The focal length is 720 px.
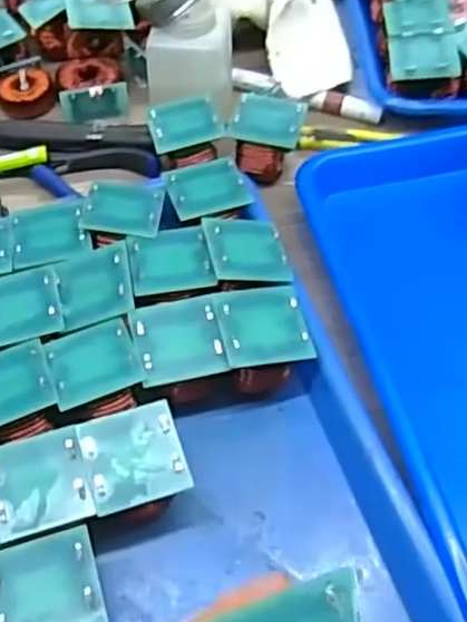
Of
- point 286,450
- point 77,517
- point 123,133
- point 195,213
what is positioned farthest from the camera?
point 123,133

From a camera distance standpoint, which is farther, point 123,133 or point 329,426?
point 123,133

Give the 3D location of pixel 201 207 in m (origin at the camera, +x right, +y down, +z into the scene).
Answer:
(-0.020, -0.063, 0.434)

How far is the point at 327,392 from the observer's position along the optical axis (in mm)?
394

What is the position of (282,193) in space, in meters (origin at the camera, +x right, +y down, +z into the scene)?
(0.033, -0.081, 0.501)

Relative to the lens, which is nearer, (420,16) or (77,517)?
(77,517)

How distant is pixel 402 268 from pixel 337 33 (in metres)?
0.217

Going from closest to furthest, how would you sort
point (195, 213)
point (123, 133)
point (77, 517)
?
point (77, 517)
point (195, 213)
point (123, 133)

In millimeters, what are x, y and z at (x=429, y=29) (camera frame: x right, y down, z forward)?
(141, -205, 534)

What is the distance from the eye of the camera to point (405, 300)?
47.2cm

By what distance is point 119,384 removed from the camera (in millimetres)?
367

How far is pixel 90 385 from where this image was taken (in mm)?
363

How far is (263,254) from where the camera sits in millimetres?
415

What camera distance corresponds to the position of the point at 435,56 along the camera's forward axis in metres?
0.517

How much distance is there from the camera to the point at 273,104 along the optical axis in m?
0.489

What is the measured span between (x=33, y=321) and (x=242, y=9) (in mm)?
312

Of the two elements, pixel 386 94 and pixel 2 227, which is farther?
pixel 386 94

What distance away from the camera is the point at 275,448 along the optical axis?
38.7cm

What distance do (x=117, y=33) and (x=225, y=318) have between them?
0.306 metres

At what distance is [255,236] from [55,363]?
138 mm

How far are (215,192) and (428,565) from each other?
0.234 meters

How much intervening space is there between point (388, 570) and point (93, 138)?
34.2 cm

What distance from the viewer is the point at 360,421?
375 mm
